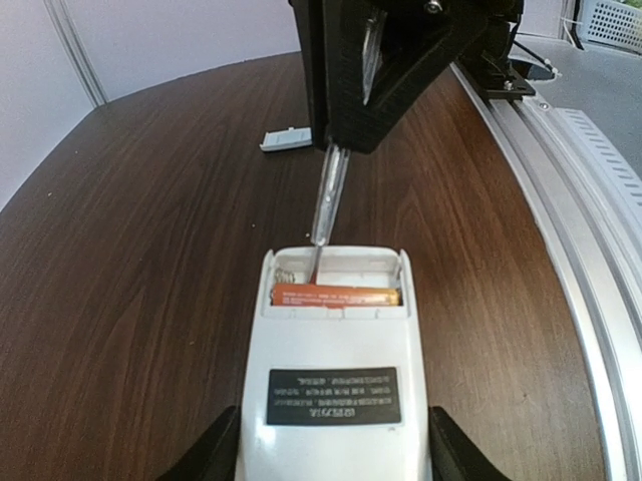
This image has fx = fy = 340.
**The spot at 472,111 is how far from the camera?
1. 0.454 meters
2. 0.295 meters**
2

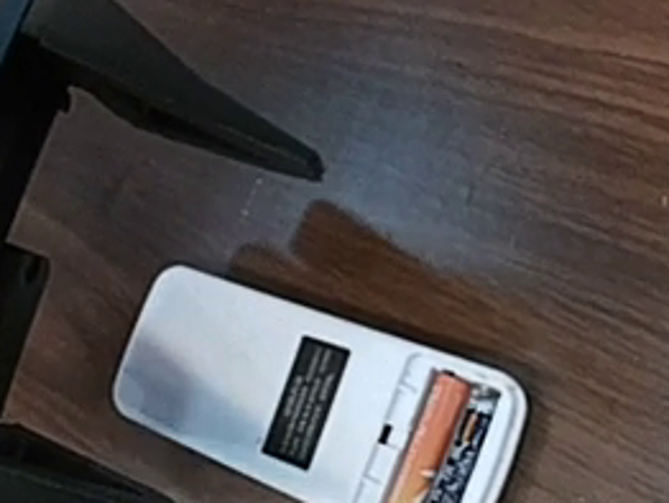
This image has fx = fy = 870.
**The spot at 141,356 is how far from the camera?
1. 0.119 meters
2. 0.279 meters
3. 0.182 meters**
2

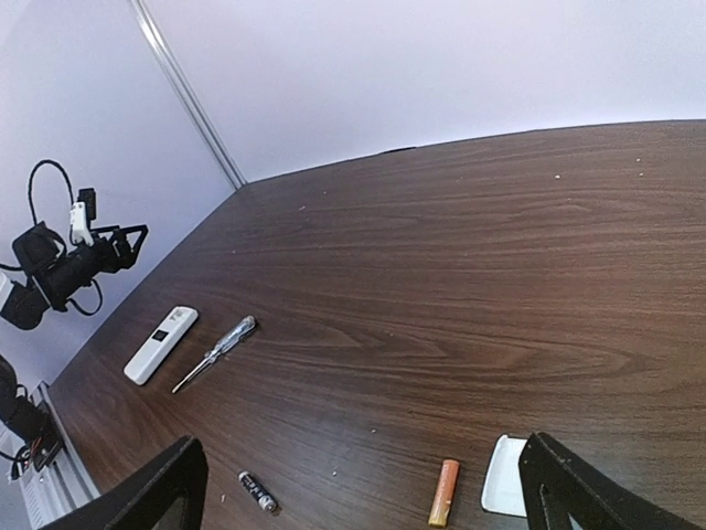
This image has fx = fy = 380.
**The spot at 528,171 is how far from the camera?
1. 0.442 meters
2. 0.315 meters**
1

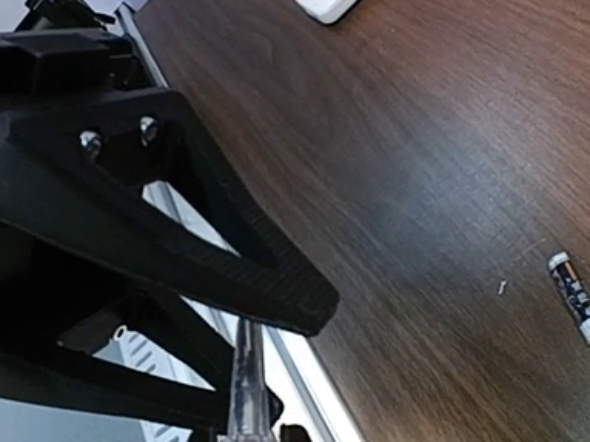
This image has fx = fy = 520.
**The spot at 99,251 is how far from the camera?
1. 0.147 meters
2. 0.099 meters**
2

